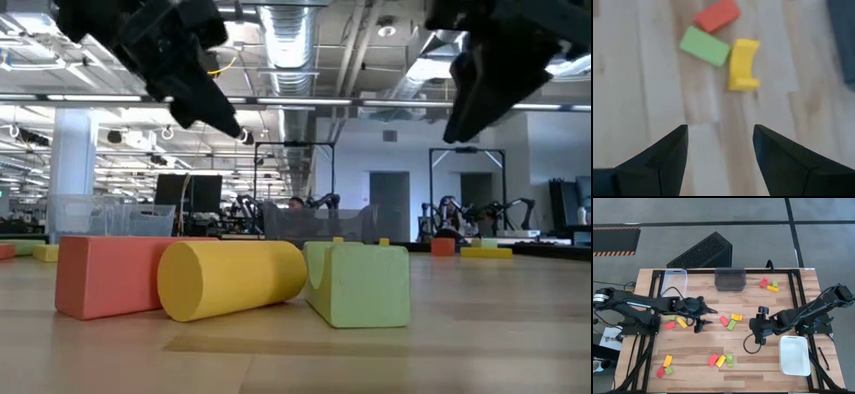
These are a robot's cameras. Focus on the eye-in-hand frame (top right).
1. What is the lateral distance, with direction, from the gripper tips to the green block at [705, 46]? (in centimeters) A rough figure will do.
1 centimeter to the left
2. Could you estimate how far the yellow block at [742, 64] is from the fingertips of the gripper?
a. 9 centimeters
b. 24 centimeters
c. 6 centimeters
d. 15 centimeters
d
3. How far forward until the jaws are level with the green block at [705, 46]?
a. 22 centimeters
b. 15 centimeters
b
4. Would the jaws have to travel up or down in the wrist-cam image to be aimed directly at the green block at [705, 46]?
a. down
b. up
b
